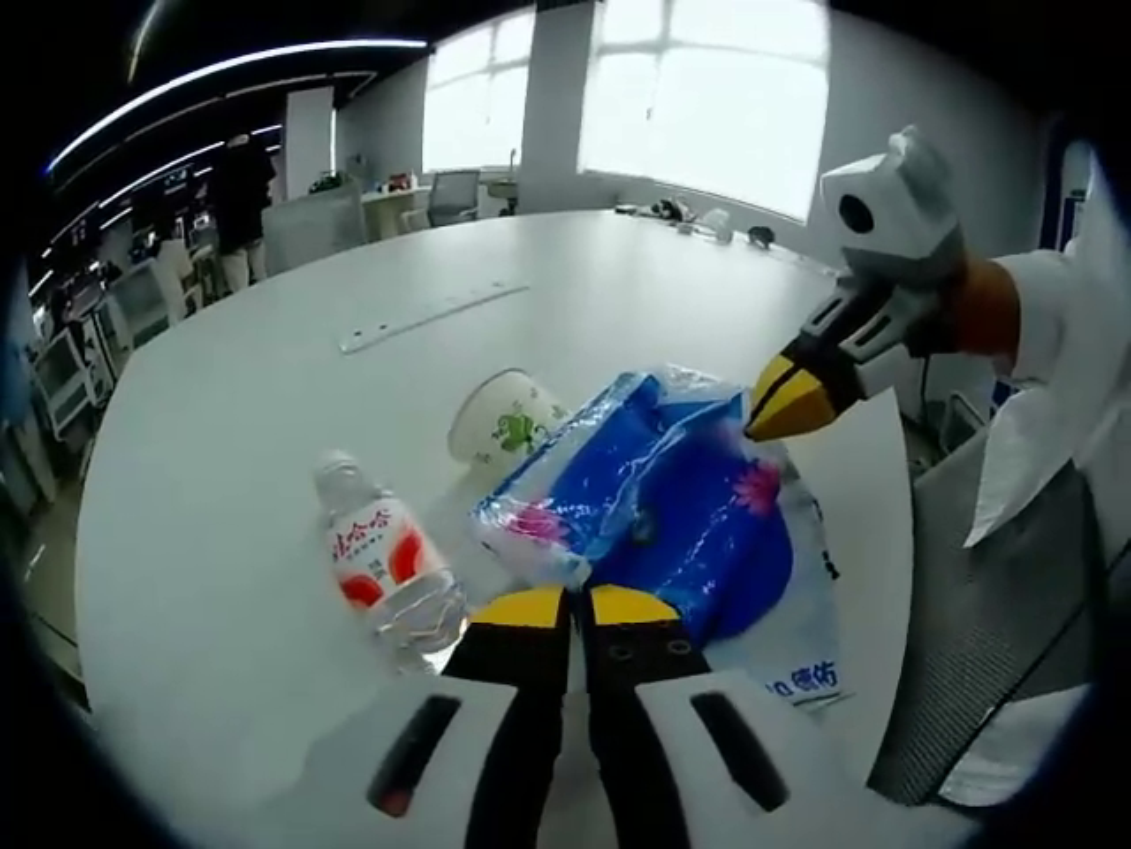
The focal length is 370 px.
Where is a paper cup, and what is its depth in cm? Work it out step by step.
Position in the image: (508, 414)
Edge pixels: (461, 463), (537, 386)
Size in pixels = √((537 - 461)² + (463 - 386)²) = 108 px
Real size ≈ 6.5 cm
Depth = focal length · real size / size in pixels = 370 · 6.5 / 108 = 22.3 cm
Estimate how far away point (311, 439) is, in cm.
25.2
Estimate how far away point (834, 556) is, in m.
0.21
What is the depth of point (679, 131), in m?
1.88
